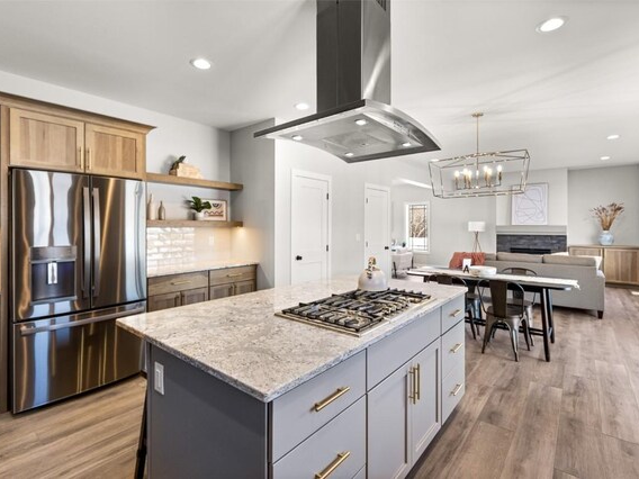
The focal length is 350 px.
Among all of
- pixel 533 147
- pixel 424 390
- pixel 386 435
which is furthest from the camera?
pixel 533 147

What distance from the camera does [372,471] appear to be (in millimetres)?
1492

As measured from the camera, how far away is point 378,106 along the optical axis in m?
1.58

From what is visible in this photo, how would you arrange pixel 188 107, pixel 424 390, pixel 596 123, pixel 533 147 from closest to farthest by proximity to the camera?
pixel 424 390, pixel 188 107, pixel 596 123, pixel 533 147

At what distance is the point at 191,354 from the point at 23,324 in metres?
2.16

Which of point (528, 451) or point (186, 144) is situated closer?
point (528, 451)

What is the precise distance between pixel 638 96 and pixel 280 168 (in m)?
3.79

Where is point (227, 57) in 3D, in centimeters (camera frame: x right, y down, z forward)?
(-72, -143, 273)

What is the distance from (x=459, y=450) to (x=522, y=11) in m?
2.72

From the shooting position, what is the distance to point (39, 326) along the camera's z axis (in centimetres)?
258

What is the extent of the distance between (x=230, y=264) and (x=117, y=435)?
2.01 m

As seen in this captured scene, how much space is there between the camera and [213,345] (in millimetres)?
1324

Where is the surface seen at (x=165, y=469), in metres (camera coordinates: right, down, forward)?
(-0.64, 0.95, 1.44)

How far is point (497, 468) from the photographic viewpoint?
6.43 feet

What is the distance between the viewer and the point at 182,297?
349cm

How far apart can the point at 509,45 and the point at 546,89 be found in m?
1.16

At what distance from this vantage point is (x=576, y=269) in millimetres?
5087

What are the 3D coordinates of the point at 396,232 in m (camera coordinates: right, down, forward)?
(2.43, -0.23, 11.01)

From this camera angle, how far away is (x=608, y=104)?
3759 mm

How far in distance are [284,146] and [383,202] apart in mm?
2400

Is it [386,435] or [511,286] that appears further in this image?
[511,286]

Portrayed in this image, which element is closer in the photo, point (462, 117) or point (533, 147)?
point (462, 117)

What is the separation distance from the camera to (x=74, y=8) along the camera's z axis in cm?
211
